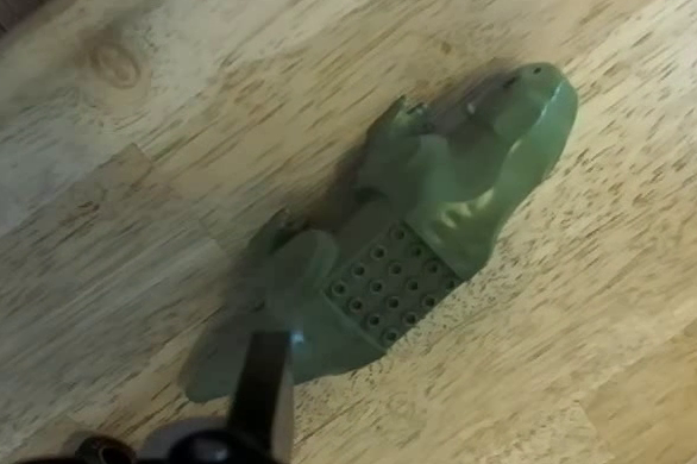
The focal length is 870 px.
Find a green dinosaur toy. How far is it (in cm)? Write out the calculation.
Pixel: (357, 276)
Edge pixels: (360, 163), (476, 273)
Size in pixels = √((476 − 360)² + (273 − 163)²) = 160 px
Real size ≈ 5.1 cm
Distance = focal length × real size / size in pixels = 870 × 5.1 / 160 = 27.7 cm
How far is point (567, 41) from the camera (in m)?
0.29
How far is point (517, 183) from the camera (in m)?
0.25
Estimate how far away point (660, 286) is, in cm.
34.3
